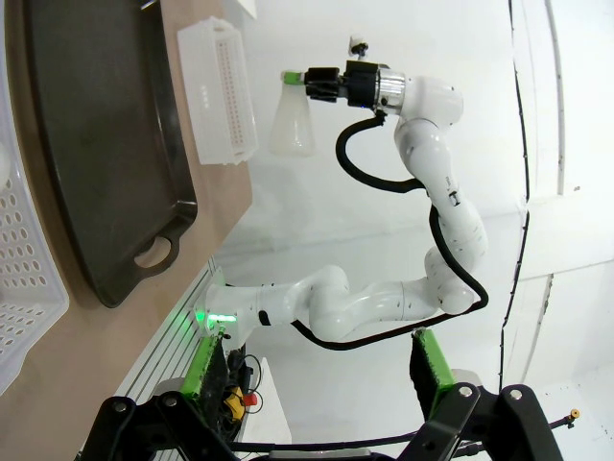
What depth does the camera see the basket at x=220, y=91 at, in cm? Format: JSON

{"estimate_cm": 57.5}

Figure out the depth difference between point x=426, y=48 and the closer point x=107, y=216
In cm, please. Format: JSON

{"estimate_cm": 90.7}

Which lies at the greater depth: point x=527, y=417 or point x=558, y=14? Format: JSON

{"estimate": "point x=558, y=14"}

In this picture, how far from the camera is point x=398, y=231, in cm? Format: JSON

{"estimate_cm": 172.1}

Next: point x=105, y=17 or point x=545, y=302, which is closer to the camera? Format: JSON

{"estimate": "point x=105, y=17"}

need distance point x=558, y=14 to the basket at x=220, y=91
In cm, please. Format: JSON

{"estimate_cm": 158.5}

